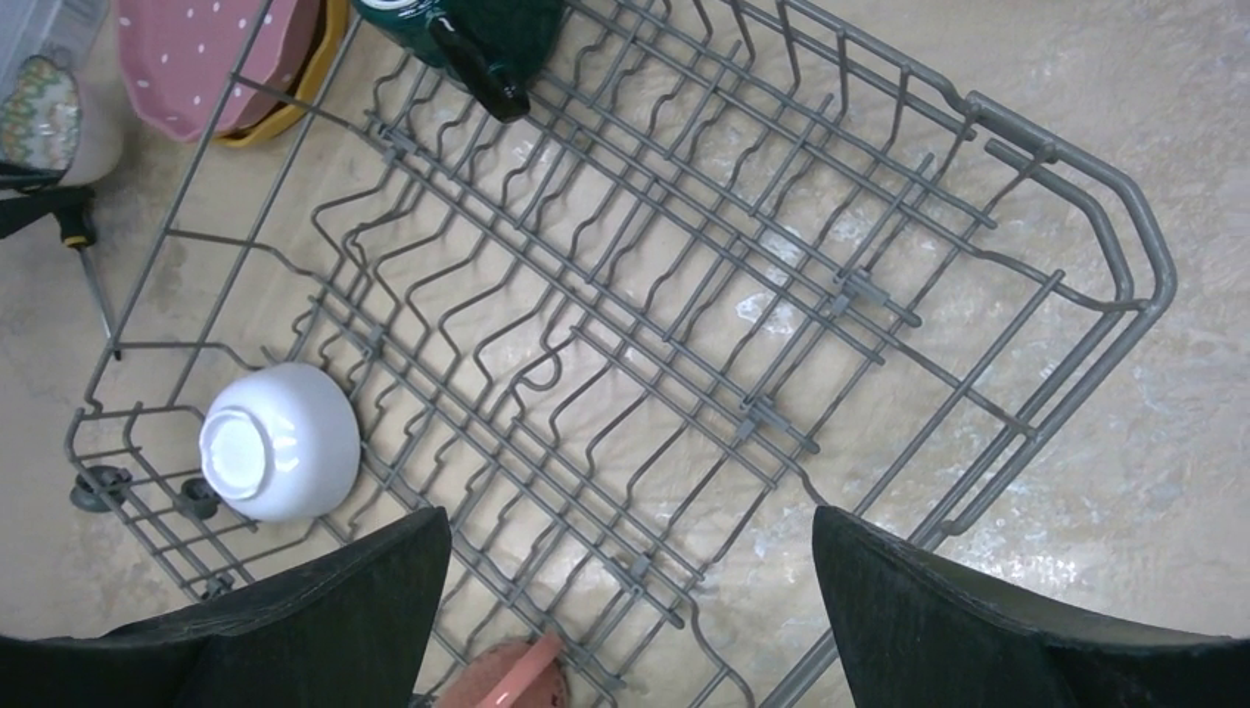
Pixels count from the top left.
The small bowl at x=279, y=434 is roughly 10 cm across.
The 3D distance between the pink white-dotted plate at x=184, y=36 and the yellow plate at x=319, y=70 comes to 12 cm.
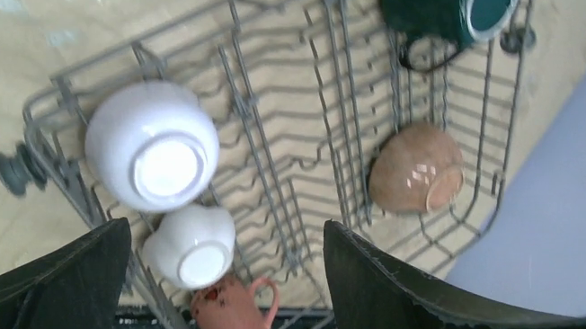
The brown bowl is roughly 11 cm across.
